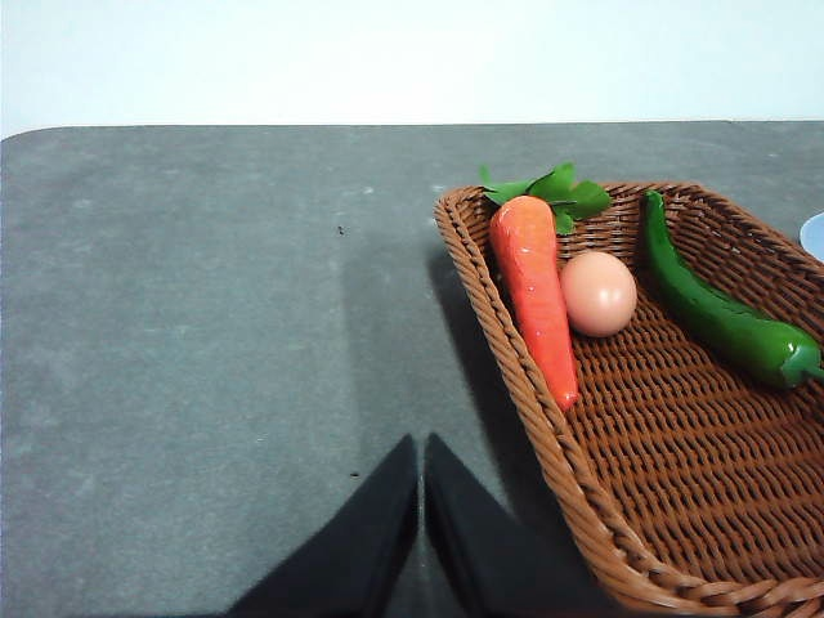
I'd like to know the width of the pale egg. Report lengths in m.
0.040 m
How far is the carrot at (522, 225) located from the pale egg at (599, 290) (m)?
0.057 m
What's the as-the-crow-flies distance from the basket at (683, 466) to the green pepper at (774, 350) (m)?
0.077 m
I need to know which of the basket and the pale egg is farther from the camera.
the pale egg
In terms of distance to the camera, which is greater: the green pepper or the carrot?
the carrot
